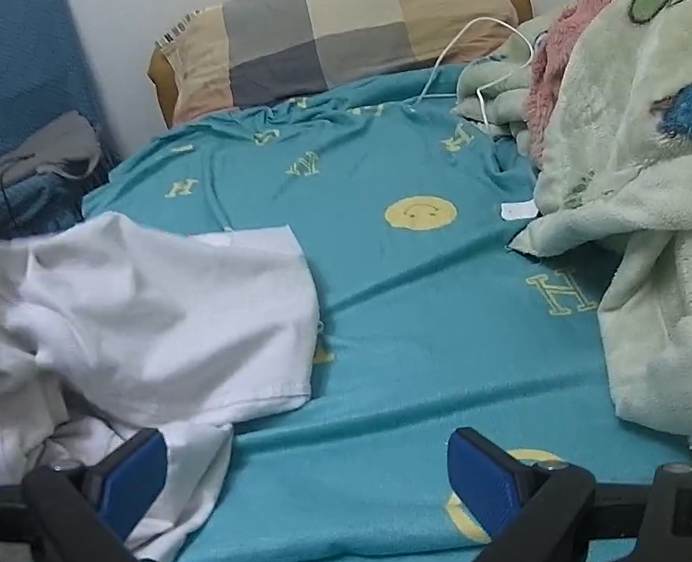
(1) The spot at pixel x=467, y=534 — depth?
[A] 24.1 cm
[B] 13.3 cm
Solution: [A] 24.1 cm
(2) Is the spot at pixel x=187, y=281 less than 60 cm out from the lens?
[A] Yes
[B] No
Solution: [A] Yes
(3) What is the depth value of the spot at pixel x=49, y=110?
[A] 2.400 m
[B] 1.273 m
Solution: [B] 1.273 m
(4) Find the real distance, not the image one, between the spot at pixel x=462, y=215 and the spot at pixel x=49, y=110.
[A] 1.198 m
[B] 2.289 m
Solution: [A] 1.198 m
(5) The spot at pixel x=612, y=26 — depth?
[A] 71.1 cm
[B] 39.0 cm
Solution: [B] 39.0 cm
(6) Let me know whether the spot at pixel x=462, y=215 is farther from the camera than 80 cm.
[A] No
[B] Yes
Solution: [A] No
